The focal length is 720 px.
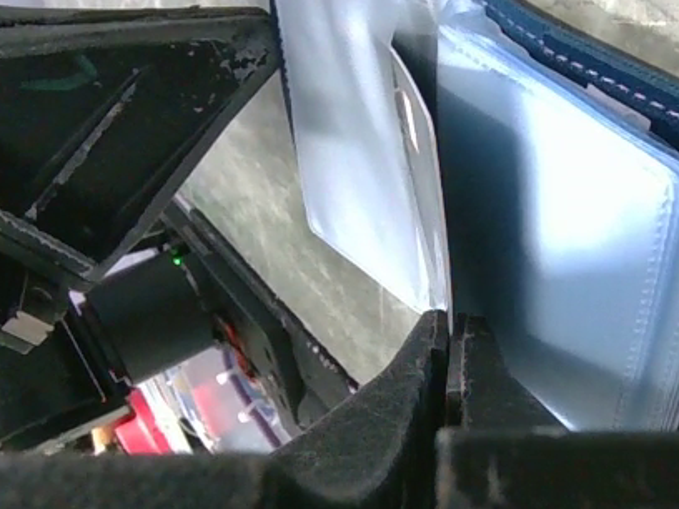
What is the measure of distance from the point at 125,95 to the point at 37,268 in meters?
0.050

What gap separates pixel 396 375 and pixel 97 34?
126 mm

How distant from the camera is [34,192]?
197 mm

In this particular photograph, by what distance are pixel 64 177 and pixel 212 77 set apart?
0.045 metres

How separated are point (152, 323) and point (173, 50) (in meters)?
0.240

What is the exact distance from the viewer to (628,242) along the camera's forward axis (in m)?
0.109

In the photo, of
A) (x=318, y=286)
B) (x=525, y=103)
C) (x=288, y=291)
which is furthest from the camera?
(x=288, y=291)

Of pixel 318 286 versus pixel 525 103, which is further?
pixel 318 286

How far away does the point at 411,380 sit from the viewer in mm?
105

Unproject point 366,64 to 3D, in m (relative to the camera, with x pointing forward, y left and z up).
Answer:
(0.168, -0.007, 0.044)

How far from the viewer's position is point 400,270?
0.197 meters

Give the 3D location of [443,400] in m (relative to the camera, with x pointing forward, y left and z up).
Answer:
(0.106, -0.015, -0.021)

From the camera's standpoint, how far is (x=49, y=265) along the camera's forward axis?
0.665 ft

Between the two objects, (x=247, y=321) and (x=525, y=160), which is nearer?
(x=525, y=160)

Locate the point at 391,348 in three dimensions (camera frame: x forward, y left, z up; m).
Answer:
(0.250, -0.019, -0.032)

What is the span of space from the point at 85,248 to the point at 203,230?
22.0 centimetres

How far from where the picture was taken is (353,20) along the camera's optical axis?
16.5cm

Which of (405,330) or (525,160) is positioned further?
(405,330)

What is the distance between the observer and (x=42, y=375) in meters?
0.379

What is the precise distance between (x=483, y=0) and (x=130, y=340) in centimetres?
32.3

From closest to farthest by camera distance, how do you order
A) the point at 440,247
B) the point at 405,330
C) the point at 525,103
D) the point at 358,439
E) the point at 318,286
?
1. the point at 358,439
2. the point at 525,103
3. the point at 440,247
4. the point at 405,330
5. the point at 318,286

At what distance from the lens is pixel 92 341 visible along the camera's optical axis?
15.98 inches

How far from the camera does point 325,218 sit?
229mm
